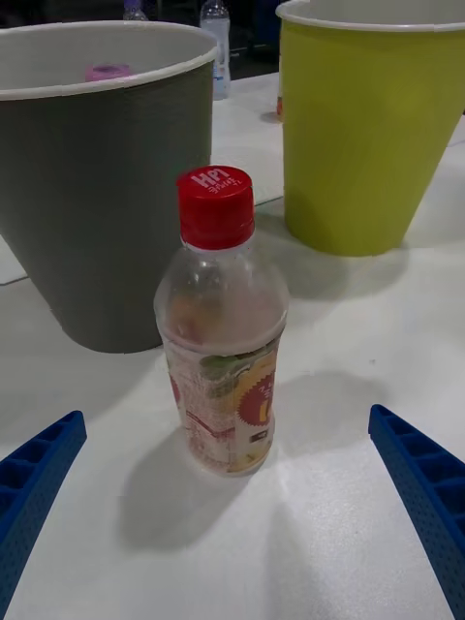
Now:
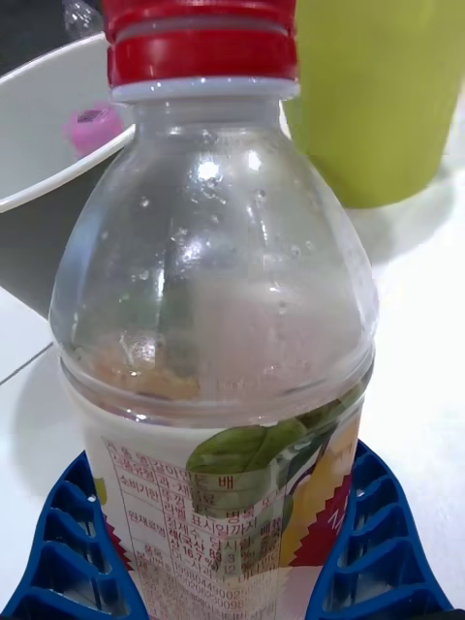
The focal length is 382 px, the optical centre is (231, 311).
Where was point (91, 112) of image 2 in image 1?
[111, 70]
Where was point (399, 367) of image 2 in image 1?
[319, 396]
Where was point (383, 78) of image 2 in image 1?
[371, 146]
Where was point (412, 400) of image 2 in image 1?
[321, 427]
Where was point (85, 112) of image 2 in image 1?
[103, 66]
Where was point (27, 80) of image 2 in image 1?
[68, 39]
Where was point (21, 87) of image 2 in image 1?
[61, 42]
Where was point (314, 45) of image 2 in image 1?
[322, 99]
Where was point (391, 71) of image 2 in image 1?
[380, 141]
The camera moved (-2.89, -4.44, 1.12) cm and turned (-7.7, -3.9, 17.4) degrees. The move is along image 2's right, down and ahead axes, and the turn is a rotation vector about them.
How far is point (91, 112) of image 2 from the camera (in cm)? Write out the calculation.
In image 1: (111, 70)
Lens distortion: small
Corrected for the turn = (111, 70) rotated by (7.7, 3.9, -17.4) degrees = (51, 48)
Parallax in y = 48 - 112 = -64 px
Pixels from centre = 48 - 311 = -263 px
Depth = (focal length * move down - pixels from centre * move ahead) / parallax = (382 * (-4.44) - (-263) * 1.12) / (-64) = (-1696.08 - (-294.56)) / (-64) = -1401.52 / (-64) = 21.9 cm
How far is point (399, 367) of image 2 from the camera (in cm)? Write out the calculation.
In image 1: (319, 396)
Lens distortion: small
Corrected for the turn = (319, 396) rotated by (7.7, 3.9, -17.4) degrees = (359, 311)
Parallax in y = 311 - 367 = -56 px
Pixels from centre = 311 - 311 = 0 px
Depth = (focal length * move down - pixels from centre * move ahead) / parallax = (382 * (-4.44) - 0 * 1.12) / (-56) = (-1696.08 - 0) / (-56) = -1696.08 / (-56) = 30.3 cm
